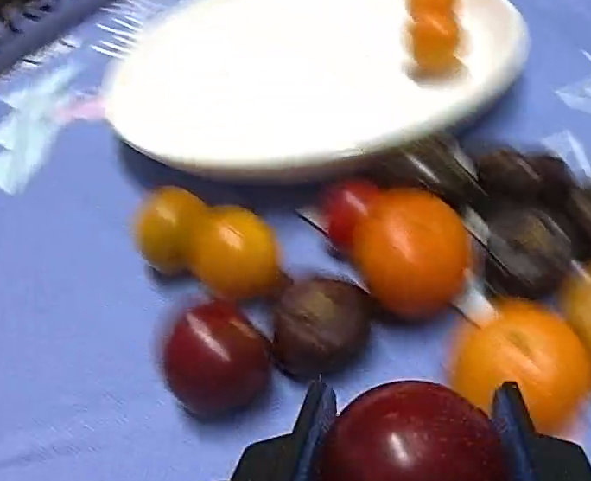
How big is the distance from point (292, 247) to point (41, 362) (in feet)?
0.432

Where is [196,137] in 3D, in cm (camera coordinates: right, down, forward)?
(-5.7, -5.8, 29.6)

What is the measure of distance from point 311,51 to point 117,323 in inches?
8.52

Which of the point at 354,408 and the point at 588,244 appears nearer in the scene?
the point at 354,408

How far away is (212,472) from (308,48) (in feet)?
0.900

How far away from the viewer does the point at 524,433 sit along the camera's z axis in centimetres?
8.9

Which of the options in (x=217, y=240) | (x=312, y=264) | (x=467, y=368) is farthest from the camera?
(x=312, y=264)

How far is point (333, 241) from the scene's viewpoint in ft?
0.717

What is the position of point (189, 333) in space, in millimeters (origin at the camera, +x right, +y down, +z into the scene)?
(-36, 30, 175)

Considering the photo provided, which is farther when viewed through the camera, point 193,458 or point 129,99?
point 129,99

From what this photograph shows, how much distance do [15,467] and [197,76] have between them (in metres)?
0.260

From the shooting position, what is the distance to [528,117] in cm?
26.5

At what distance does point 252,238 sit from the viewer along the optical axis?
20.7cm

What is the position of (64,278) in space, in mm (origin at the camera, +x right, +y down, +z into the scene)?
(-123, 18, 260)

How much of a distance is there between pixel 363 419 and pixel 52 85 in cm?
44.1

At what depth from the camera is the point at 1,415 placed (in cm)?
21.1

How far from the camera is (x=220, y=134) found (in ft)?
0.968

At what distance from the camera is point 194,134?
0.980ft

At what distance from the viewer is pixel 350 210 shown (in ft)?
0.701

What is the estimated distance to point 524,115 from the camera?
10.49 inches

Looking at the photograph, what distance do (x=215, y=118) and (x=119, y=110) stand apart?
0.058 metres

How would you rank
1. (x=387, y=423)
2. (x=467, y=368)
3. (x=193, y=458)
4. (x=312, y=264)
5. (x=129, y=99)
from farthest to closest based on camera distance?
(x=129, y=99) → (x=312, y=264) → (x=193, y=458) → (x=467, y=368) → (x=387, y=423)

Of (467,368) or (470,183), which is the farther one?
(470,183)
